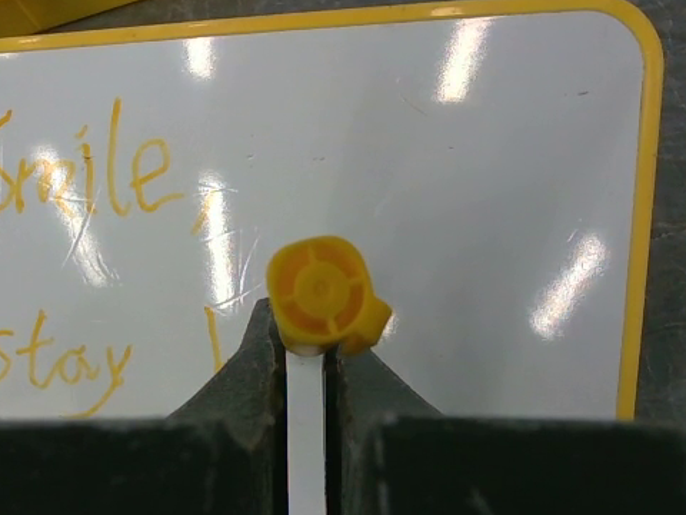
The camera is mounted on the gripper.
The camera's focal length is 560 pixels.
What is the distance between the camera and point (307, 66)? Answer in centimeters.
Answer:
Around 19.8 cm.
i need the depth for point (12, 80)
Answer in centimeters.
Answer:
About 22.1 cm.
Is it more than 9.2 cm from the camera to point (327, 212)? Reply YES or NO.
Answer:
YES
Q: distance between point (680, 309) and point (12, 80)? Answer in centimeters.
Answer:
Roughly 35.5 cm.
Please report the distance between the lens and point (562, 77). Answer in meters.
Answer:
Maybe 0.184 m.
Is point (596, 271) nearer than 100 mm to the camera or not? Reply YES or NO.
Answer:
NO
